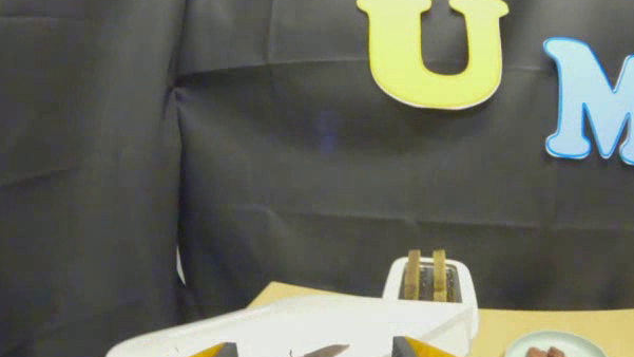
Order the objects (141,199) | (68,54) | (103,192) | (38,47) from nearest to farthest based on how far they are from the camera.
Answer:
(38,47) → (68,54) → (103,192) → (141,199)

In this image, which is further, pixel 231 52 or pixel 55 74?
pixel 231 52

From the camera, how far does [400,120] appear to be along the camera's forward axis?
0.715 m

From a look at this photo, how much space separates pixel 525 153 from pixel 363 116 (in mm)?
379

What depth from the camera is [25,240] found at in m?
0.505

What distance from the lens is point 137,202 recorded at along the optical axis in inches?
31.33

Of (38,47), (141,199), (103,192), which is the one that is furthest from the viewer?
(141,199)

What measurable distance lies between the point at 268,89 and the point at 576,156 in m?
0.754

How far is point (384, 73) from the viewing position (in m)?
0.703

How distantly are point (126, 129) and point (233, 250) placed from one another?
1.552 feet

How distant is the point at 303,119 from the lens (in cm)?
78.4

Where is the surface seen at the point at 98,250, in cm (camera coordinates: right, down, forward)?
(-53.7, 19.4, 68.5)

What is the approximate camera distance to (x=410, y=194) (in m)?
0.735

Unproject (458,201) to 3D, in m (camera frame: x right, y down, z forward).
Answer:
(0.315, 0.053, 0.702)

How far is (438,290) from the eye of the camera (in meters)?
0.434

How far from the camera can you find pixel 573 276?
614mm

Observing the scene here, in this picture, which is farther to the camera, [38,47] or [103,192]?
[103,192]

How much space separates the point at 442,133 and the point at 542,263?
426mm

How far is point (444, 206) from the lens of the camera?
71.5cm

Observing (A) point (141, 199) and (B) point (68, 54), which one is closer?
(B) point (68, 54)

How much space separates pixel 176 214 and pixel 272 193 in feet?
1.061

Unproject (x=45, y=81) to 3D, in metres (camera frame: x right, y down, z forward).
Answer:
(-0.584, -0.254, 0.529)

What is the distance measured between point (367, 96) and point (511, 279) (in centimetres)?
59.4
